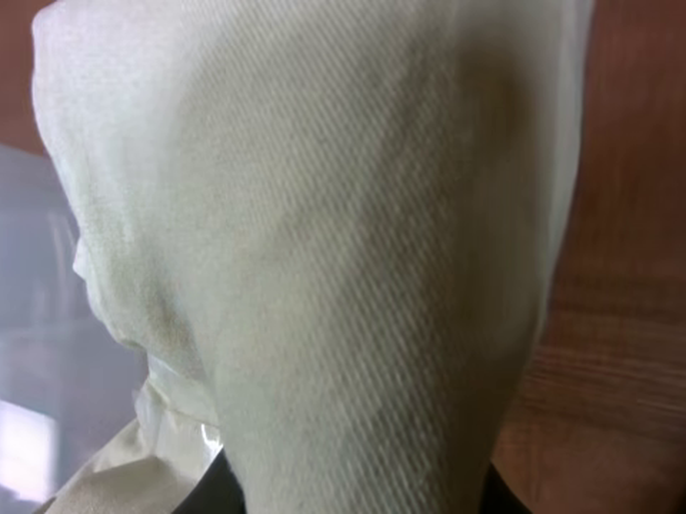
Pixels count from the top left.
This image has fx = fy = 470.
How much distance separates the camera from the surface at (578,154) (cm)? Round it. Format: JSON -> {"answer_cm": 18}
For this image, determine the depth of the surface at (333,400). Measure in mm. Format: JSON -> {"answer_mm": 66}
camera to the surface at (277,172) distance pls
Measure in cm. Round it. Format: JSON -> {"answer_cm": 7}
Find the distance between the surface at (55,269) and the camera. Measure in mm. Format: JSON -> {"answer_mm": 350}
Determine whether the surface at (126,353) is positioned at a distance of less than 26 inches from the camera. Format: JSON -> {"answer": true}
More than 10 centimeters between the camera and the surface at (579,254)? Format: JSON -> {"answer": true}
